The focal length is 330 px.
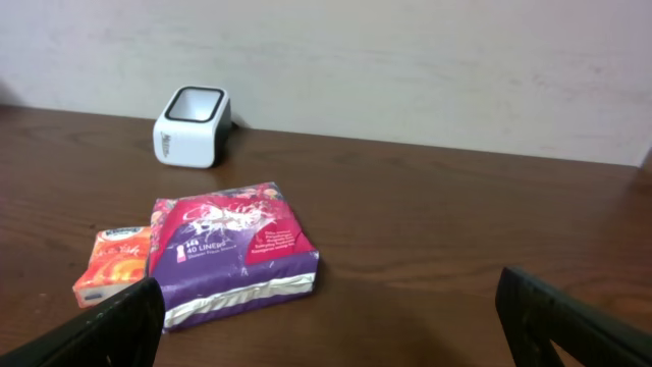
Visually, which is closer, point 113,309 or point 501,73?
point 113,309

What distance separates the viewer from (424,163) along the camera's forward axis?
0.55 meters

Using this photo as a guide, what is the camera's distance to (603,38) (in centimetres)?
49.6

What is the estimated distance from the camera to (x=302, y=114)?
599mm

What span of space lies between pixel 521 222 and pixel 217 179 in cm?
40.9

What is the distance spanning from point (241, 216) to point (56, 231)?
0.732ft

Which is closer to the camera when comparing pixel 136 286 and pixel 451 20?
pixel 136 286

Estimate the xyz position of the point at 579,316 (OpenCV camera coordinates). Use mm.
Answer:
(50, 26, 64)

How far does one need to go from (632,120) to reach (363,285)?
574mm

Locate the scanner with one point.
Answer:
(191, 124)

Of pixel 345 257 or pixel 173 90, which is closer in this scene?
pixel 345 257

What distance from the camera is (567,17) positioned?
1.596ft

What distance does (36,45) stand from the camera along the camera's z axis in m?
0.57

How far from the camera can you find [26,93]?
0.62m

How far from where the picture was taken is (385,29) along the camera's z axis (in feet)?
1.69

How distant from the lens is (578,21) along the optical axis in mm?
488

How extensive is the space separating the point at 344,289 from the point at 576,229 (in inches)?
12.80

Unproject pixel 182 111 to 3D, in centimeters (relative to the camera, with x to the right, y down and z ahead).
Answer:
(-20.5, -10.3, 48.2)
